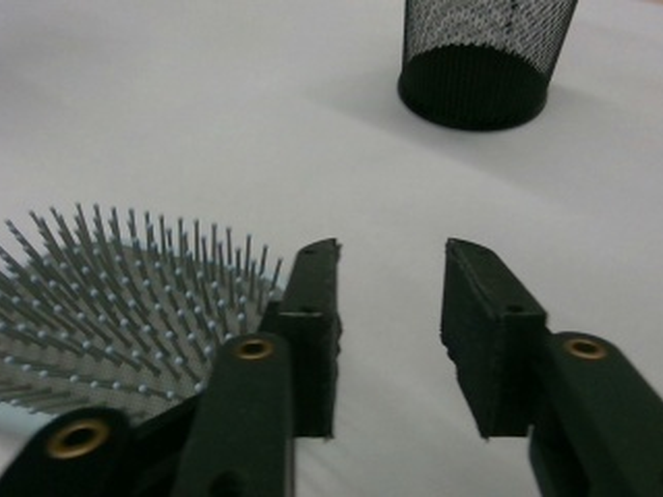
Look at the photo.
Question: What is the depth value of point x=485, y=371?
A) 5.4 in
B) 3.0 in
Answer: B

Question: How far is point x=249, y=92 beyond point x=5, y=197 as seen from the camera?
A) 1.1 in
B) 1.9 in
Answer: B

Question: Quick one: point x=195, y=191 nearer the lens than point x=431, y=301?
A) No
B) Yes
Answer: A

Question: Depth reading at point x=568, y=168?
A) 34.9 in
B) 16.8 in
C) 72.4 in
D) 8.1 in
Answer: D

